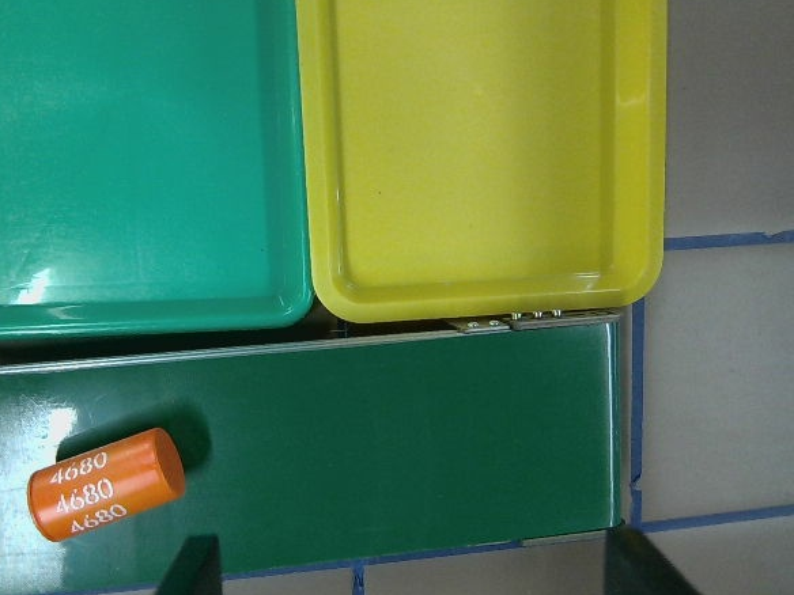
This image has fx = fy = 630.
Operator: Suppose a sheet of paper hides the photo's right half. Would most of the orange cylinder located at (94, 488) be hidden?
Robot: no
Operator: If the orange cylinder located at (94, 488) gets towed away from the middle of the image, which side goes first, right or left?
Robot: left
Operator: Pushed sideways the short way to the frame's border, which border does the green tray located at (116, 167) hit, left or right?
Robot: left
